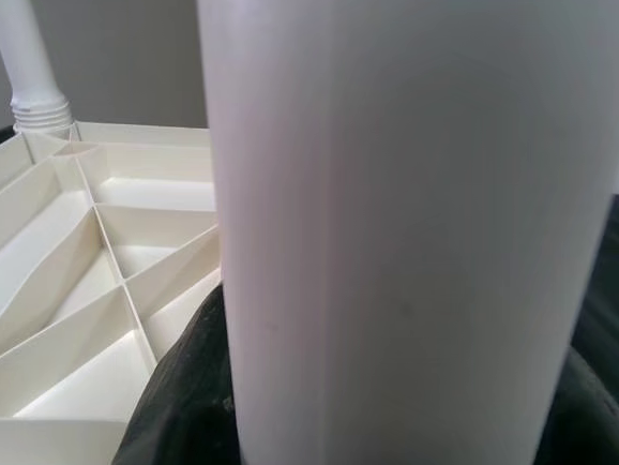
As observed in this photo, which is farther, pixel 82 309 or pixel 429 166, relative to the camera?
pixel 82 309

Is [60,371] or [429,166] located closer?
[429,166]

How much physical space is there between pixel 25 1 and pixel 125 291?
233mm

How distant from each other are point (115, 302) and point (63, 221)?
10.9 centimetres

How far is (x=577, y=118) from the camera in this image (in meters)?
0.048

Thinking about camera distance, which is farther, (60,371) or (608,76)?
(60,371)

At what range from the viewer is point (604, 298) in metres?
0.310

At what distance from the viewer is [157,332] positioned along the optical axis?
23.9 cm

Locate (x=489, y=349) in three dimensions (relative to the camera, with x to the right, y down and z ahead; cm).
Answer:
(2.4, 1.6, 5.7)

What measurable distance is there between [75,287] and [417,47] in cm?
27.0

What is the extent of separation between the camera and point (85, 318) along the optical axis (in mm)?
222

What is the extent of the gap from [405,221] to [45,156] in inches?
14.27

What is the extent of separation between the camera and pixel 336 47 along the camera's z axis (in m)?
0.046

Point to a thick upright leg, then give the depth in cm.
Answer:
(420, 225), 5.2 cm

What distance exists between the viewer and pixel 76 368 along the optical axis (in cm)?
21.7

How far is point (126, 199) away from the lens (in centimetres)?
33.2

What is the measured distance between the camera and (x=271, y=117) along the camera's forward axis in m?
0.051

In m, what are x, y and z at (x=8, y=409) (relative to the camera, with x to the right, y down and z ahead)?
(-0.135, 0.079, 0.194)
